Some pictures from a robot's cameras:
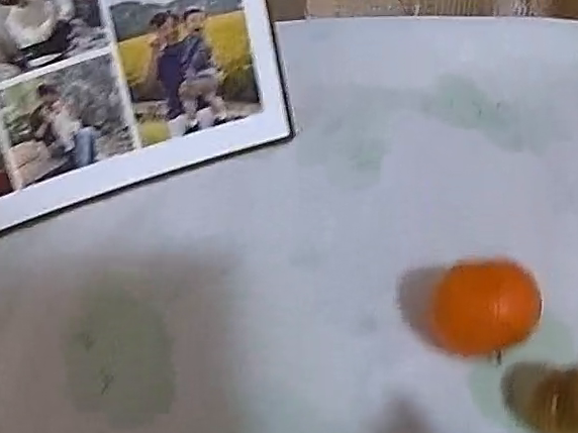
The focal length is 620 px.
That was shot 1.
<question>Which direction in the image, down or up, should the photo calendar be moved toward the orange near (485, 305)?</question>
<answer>Down</answer>
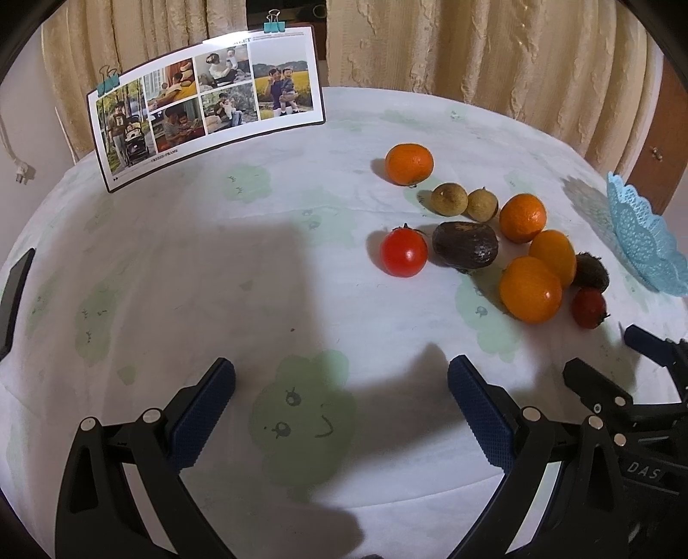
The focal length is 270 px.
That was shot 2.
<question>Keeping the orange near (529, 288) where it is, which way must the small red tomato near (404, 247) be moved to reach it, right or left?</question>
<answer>Right</answer>
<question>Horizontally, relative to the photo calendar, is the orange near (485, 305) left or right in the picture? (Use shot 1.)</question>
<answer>Right</answer>
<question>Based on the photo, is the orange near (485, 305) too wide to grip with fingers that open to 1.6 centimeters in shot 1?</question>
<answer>Yes</answer>
